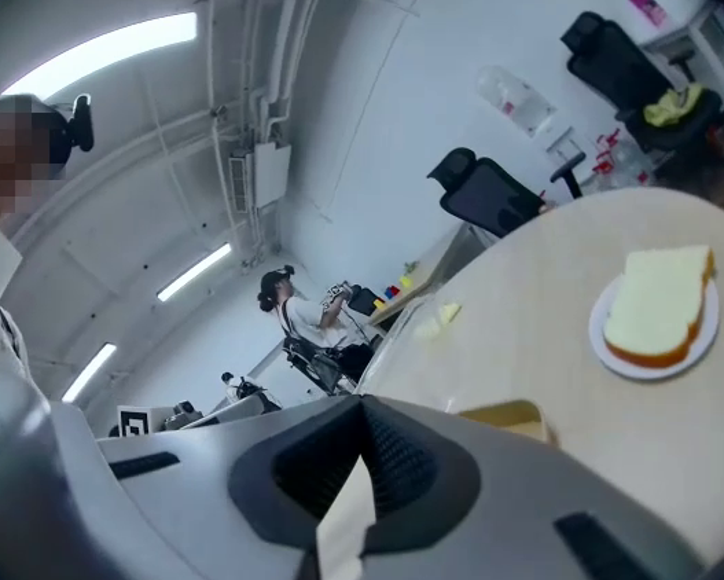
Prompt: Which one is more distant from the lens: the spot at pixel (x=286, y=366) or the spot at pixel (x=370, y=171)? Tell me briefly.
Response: The spot at pixel (x=286, y=366) is farther.

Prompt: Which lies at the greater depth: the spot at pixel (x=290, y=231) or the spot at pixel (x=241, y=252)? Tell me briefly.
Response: It's the spot at pixel (x=290, y=231).

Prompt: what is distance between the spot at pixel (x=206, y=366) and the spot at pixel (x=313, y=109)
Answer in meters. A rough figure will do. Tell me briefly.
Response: That's roughly 4.3 meters.

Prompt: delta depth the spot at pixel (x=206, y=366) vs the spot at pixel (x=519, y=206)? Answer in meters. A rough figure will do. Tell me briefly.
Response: Looks like 2.2 meters.

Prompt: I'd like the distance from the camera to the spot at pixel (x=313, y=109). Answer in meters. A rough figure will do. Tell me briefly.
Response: Roughly 1.9 meters.

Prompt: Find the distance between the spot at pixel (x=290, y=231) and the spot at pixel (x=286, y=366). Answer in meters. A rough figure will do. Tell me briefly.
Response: Roughly 2.6 meters in a straight line.

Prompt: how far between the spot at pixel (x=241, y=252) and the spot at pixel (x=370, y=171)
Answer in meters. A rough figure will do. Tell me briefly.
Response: Looks like 2.7 meters.

